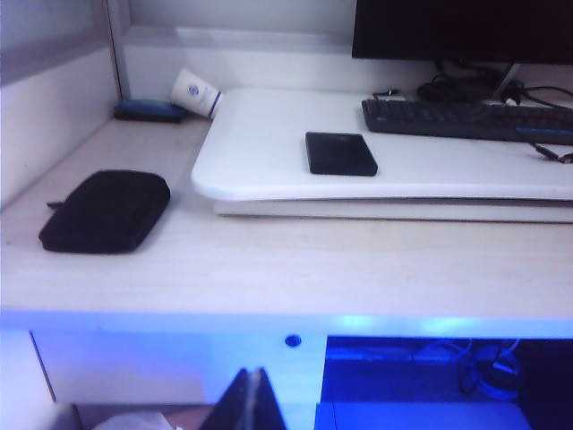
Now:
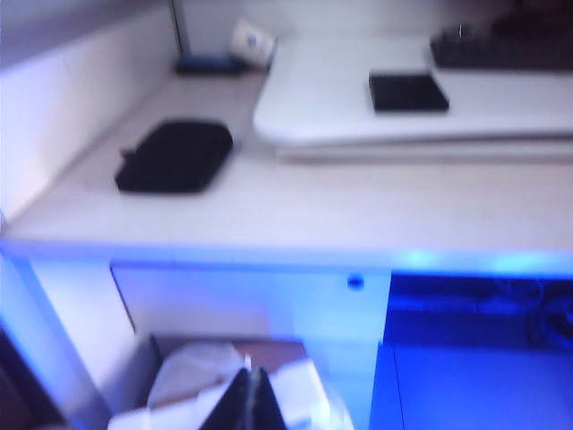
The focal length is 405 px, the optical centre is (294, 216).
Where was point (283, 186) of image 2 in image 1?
[220, 243]
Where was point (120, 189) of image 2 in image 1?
[45, 247]
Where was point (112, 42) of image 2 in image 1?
[44, 89]
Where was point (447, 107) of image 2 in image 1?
[376, 169]
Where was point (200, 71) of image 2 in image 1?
[139, 118]
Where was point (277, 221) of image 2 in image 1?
[212, 281]
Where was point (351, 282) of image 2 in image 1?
[288, 341]
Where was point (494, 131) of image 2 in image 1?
[419, 193]
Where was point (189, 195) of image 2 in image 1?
[120, 253]
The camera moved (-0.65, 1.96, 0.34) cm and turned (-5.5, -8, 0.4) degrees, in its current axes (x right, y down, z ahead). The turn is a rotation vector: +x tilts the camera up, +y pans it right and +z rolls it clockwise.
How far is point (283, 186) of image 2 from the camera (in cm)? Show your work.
Same point in image 1: (220, 243)
Lens distortion: small
Without the rotation = (220, 243) rotated by (5.5, 8, -0.4) degrees = (278, 204)
Shift in y = 204 - 186 = 18 px
Pixels from centre = 204 - 216 = -12 px
Depth = (focal length * move down - pixels from centre * move ahead) / shift = (405 * 1.96 - (-12) * 0.34) / 18 = (793.8 - (-4.08)) / 18 = 797.88 / 18 = 44.3 cm
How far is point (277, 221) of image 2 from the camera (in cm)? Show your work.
Same point in image 1: (212, 281)
Lens distortion: small
Without the rotation = (212, 281) rotated by (5.5, 8, -0.4) degrees = (271, 241)
Shift in y = 241 - 221 = 20 px
Pixels from centre = 241 - 216 = 25 px
Depth = (focal length * move down - pixels from centre * move ahead) / shift = (405 * 1.96 - 25 * 0.34) / 20 = (793.8 - 8.5) / 20 = 785.3 / 20 = 39.3 cm
